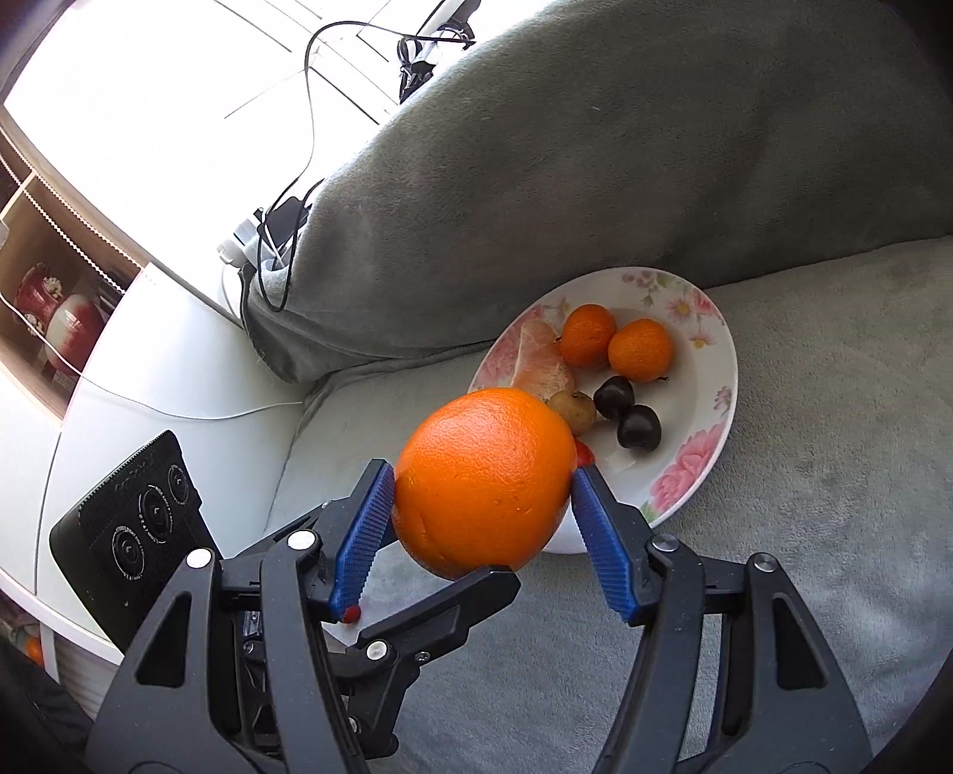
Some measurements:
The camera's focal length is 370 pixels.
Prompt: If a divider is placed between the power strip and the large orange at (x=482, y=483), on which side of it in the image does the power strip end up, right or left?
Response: left

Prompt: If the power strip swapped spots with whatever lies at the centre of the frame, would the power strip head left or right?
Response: right

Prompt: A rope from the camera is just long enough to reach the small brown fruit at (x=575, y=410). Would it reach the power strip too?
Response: no

